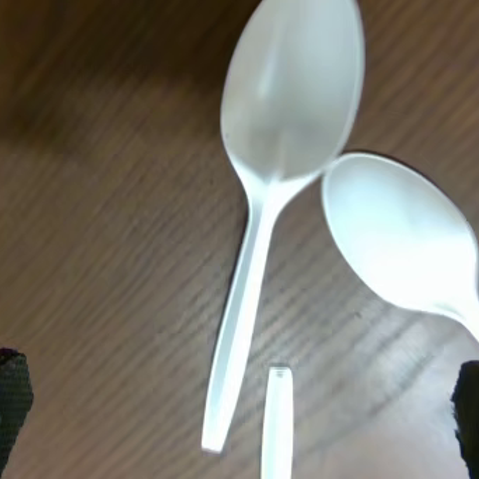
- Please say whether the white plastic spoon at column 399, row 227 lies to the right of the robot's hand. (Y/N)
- Y
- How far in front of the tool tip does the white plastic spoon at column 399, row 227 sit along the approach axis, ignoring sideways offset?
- Approximately 0.062 meters.
